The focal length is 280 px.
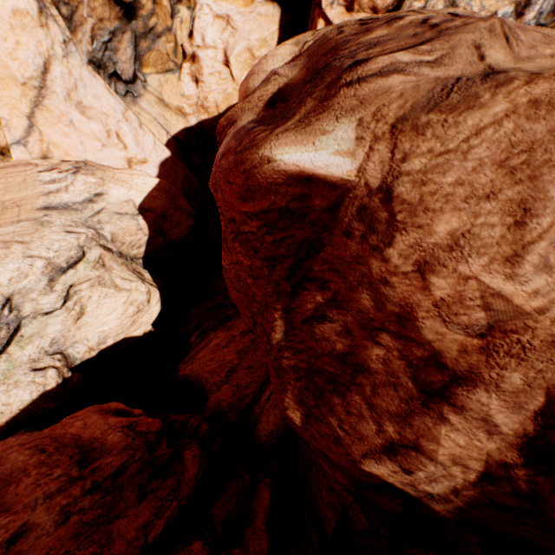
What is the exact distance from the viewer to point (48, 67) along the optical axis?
453 inches

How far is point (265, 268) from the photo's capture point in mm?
6230

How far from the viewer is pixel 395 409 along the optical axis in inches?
186

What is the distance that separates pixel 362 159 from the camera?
423 centimetres

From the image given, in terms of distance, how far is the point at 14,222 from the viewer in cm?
849

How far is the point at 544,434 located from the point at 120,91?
2683 centimetres

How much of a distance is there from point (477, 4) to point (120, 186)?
22.1m

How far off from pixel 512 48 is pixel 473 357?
6.16 metres

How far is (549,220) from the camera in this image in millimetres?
3465

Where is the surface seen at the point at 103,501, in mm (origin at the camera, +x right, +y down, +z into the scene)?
(-3882, 5005, 6195)

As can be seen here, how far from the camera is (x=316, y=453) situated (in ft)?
24.6

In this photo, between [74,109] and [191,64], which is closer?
[74,109]

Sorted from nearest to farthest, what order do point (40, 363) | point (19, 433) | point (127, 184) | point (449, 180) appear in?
point (449, 180) < point (19, 433) < point (40, 363) < point (127, 184)

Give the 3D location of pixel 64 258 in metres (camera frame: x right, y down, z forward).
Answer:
(-6.72, -0.59, 8.76)

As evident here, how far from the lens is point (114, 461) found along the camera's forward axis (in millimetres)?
6641

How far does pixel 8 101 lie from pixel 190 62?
49.1ft

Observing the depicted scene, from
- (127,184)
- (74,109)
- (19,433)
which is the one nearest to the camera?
(19,433)

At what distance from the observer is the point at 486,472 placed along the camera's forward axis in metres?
4.42

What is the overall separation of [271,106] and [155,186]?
585 centimetres

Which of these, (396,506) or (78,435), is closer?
(396,506)

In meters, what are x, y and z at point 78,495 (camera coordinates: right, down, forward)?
(-4.31, 4.72, 6.00)

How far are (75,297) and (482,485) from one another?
11.8 m

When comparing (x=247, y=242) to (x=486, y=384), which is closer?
(x=486, y=384)
